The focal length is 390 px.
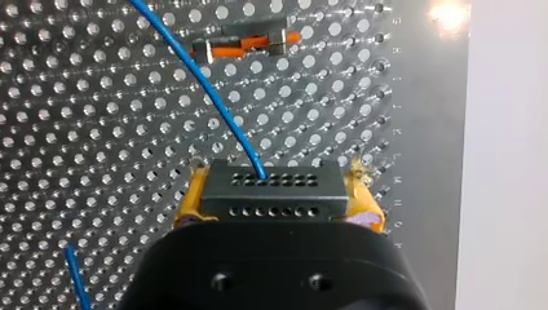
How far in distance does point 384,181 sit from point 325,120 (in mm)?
70

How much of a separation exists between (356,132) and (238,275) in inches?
9.54

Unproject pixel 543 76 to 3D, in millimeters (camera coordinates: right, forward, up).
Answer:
(200, 287, 61)

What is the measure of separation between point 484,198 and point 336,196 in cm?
25.2

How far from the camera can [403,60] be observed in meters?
0.281

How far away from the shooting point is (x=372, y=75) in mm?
287

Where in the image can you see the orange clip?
[250, 43]

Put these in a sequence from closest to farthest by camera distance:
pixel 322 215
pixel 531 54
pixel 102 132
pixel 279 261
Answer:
1. pixel 279 261
2. pixel 322 215
3. pixel 531 54
4. pixel 102 132

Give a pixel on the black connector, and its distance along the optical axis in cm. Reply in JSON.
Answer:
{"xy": [272, 186], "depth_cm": 12.5}

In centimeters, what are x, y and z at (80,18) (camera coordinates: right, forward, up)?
(-14.5, 29.3, 10.6)

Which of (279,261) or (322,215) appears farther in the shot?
(322,215)

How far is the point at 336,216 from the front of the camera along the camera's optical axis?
0.122 m

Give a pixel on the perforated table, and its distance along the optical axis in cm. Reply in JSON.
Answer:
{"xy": [78, 129], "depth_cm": 32.4}

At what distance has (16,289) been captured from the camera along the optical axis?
388mm

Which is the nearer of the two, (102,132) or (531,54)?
(531,54)

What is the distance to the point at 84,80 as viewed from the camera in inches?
12.23

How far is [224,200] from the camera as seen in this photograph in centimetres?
12.1

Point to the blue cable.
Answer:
(194,63)

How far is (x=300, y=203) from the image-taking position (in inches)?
4.73

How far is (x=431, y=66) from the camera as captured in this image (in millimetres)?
281

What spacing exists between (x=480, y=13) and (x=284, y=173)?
233 millimetres
